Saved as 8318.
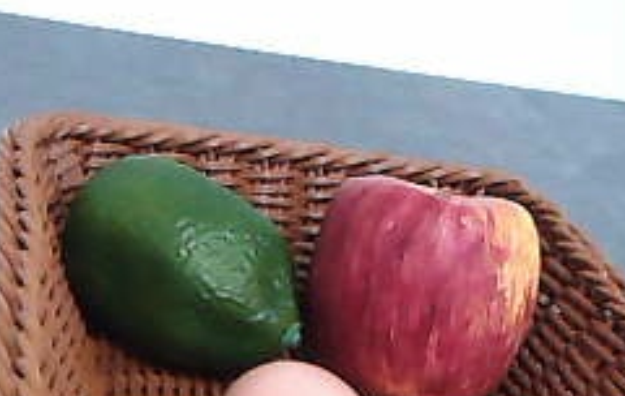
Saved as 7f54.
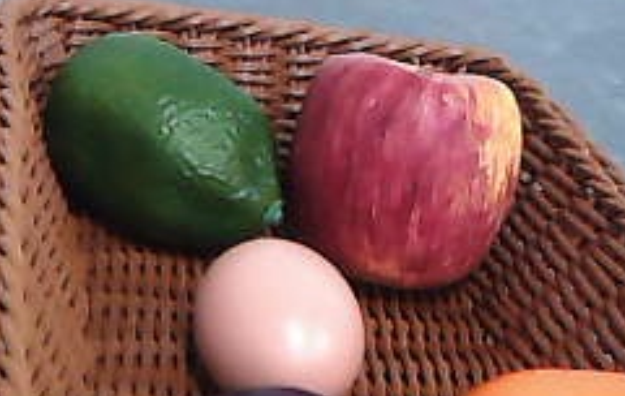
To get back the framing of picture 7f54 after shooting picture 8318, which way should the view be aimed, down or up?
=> down
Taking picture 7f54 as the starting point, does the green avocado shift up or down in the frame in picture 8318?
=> down
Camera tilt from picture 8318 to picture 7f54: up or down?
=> down
